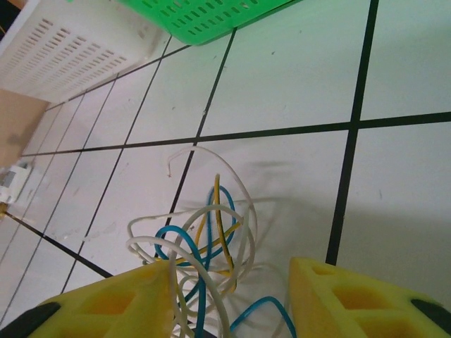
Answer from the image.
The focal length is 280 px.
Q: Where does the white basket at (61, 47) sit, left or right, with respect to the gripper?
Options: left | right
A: left
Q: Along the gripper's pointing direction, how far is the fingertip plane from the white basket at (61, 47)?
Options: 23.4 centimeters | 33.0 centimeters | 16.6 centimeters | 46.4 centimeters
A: 23.4 centimeters
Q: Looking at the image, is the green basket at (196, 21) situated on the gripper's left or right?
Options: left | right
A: left
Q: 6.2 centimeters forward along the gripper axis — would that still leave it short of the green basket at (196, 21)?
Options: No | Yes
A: Yes
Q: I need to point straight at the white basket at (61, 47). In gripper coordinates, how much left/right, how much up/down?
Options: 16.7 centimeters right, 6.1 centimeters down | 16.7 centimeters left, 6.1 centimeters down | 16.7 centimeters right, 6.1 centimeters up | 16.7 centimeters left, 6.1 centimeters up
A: 16.7 centimeters left, 6.1 centimeters up
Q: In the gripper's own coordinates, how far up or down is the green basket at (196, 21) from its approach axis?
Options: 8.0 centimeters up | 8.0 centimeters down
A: 8.0 centimeters up
